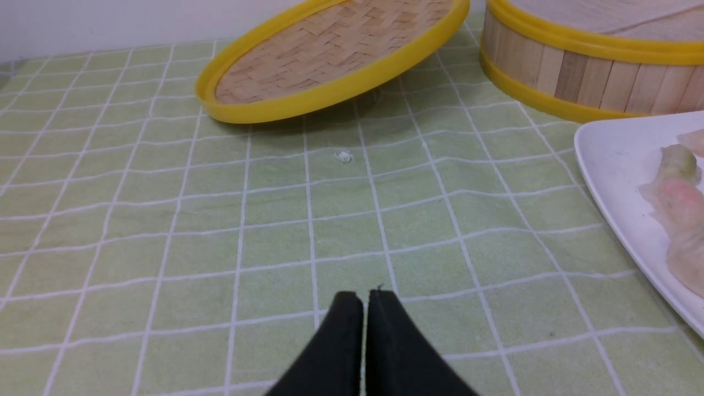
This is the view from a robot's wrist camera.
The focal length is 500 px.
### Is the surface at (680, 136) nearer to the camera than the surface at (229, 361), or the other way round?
the surface at (229, 361)

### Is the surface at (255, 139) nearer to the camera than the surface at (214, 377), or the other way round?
the surface at (214, 377)

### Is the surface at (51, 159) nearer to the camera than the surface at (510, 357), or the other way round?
the surface at (510, 357)

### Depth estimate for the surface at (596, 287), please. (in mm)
288mm

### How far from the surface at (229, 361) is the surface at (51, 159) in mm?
266mm

